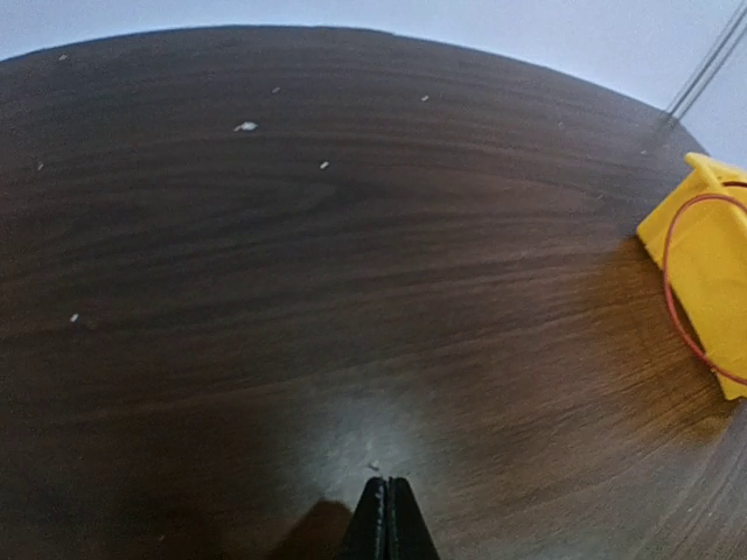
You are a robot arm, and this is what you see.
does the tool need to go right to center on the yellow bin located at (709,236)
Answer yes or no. yes
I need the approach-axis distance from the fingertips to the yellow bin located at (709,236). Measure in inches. Around 5.1 in to go.
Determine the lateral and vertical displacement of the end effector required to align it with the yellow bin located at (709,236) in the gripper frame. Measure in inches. It's 8.2 in to the right and 1.6 in up in the gripper's frame.
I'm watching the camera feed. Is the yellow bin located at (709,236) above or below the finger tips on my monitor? In the image, the yellow bin located at (709,236) is above the finger tips.
